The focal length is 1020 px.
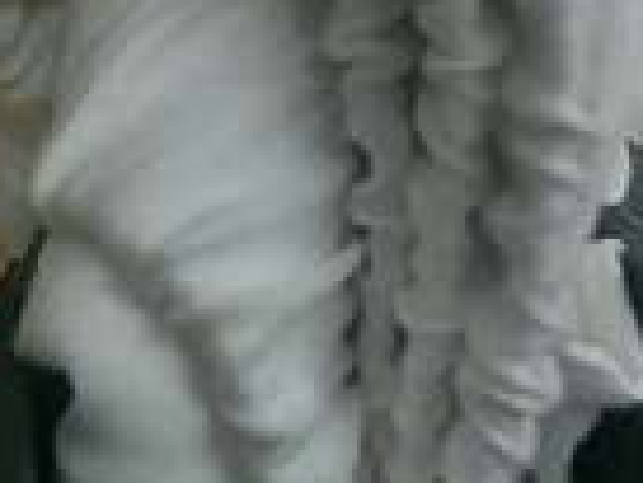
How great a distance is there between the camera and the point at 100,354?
2.94 inches

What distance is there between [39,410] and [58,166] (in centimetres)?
1.8

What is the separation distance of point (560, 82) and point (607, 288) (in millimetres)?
22

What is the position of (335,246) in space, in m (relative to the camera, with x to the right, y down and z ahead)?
(0.001, 0.000, 0.076)

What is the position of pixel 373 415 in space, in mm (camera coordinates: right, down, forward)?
(4, 13, 80)

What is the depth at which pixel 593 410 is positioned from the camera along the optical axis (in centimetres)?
7.9

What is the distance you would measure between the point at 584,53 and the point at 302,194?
0.023 m

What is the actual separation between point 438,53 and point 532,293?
0.68 inches

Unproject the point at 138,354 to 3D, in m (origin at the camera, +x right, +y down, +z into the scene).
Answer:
(-0.014, 0.008, 0.075)

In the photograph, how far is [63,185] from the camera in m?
0.075

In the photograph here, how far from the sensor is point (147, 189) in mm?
74

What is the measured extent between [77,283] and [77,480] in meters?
0.015

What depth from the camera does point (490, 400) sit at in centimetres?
7.4

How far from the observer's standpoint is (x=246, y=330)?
0.074m

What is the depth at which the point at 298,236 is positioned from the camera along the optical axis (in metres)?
0.075

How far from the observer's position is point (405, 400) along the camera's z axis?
7.7cm

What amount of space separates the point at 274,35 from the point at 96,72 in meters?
0.014

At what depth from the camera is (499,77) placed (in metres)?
0.066
